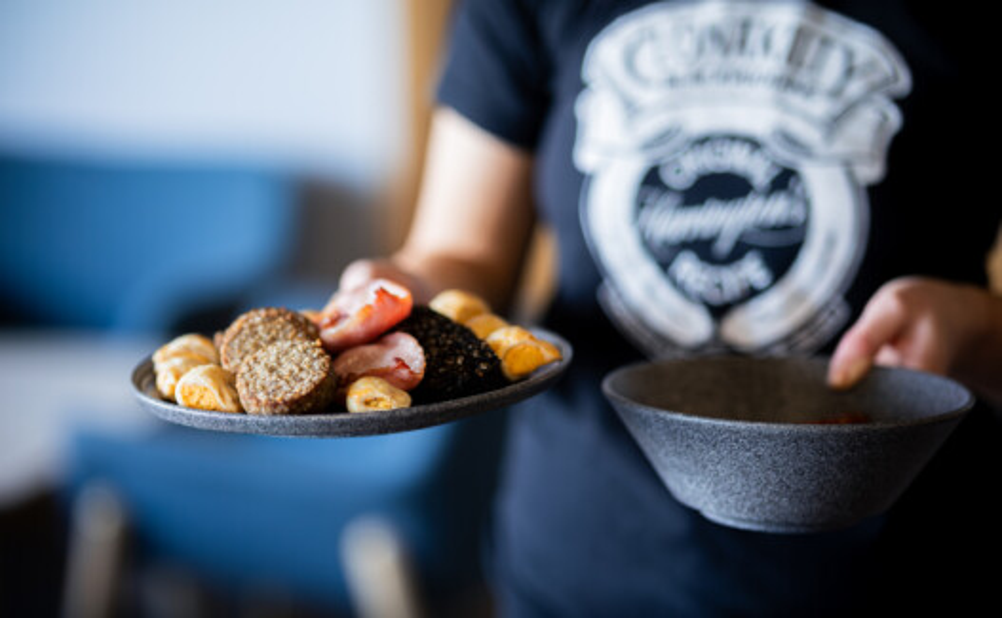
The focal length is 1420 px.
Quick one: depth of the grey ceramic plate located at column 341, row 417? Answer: Looks like 79.1cm.
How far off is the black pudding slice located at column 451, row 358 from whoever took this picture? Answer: Looks like 86.6cm.
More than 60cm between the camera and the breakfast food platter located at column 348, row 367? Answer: Yes
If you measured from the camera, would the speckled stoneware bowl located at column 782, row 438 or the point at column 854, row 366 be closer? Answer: Going with the speckled stoneware bowl located at column 782, row 438.
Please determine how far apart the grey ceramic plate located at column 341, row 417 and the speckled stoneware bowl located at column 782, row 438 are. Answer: ~24.8cm
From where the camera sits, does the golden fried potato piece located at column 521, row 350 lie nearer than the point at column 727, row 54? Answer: Yes
